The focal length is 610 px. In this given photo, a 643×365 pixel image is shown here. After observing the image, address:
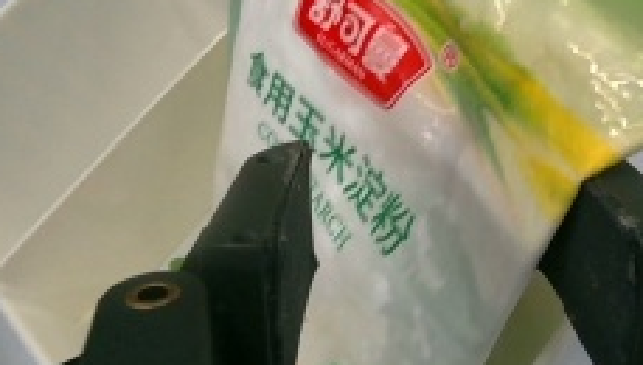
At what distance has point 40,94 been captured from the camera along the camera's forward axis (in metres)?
0.27

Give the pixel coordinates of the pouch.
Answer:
(405,183)

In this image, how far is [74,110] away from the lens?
280 mm

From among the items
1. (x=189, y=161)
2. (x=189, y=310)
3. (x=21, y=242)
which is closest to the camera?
(x=189, y=310)

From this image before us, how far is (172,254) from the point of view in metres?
0.27

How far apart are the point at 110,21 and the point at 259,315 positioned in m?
0.23

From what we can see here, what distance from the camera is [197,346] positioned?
0.07 meters

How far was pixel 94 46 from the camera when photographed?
0.27 m

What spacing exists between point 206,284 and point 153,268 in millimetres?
203

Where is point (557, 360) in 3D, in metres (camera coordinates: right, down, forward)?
(0.078, 0.059, 0.195)

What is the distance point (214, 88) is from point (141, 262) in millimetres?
80

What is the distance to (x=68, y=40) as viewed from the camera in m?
0.27

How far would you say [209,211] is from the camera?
10.78 inches

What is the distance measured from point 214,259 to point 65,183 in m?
0.24

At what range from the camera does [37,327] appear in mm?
232

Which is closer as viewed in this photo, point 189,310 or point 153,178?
point 189,310

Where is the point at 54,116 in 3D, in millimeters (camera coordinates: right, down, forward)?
(-113, -29, 276)

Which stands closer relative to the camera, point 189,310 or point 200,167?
point 189,310
